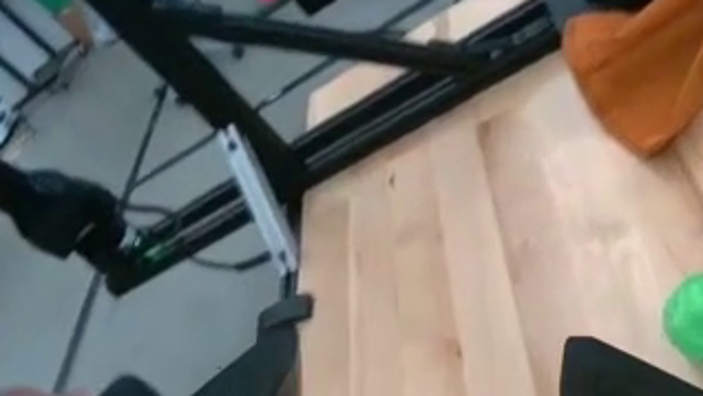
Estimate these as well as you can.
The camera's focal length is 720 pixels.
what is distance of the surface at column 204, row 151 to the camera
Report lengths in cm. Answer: That's 317.0 cm.
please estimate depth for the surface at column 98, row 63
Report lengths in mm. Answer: Depth: 5230 mm.
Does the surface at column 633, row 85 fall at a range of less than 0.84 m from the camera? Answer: yes
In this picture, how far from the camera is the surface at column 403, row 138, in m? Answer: I'd estimate 0.713 m.
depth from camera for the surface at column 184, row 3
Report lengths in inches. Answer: About 25.5 in.
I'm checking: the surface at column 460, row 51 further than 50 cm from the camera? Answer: yes
